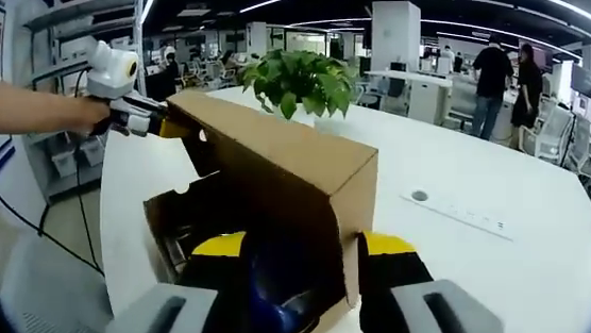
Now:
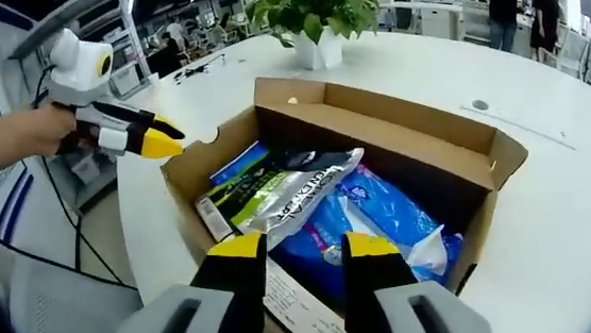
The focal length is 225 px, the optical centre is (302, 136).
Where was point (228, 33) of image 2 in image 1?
[226, 70]
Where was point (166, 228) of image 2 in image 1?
[137, 246]
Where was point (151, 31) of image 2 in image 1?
[156, 46]
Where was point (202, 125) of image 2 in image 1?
[180, 168]
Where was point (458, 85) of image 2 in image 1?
[408, 174]
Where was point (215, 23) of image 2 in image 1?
[217, 57]
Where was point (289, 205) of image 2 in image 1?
hidden
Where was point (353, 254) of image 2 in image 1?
on the gripper
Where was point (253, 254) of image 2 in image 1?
on the gripper
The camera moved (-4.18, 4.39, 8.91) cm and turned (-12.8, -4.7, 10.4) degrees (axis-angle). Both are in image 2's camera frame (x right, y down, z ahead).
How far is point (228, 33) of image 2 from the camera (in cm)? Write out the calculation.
In image 1: (226, 70)
Lens distortion: too large to triangulate
Depth by eye ≈ 516.9 cm
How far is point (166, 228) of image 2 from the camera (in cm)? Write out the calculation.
In image 1: (137, 246)
Lens distortion: too large to triangulate
Depth by eye ≈ 25.8 cm
